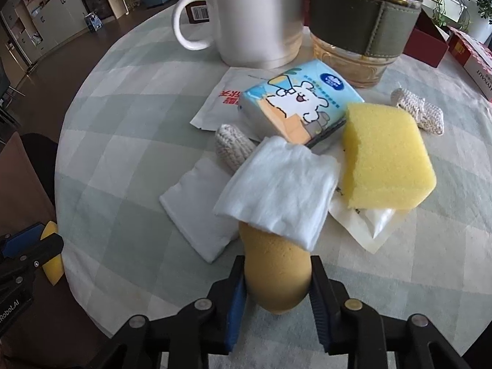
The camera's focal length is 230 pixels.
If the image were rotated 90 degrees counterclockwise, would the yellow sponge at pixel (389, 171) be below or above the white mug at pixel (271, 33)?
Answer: above
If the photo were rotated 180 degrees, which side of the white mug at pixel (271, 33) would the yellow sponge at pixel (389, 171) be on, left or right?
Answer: left
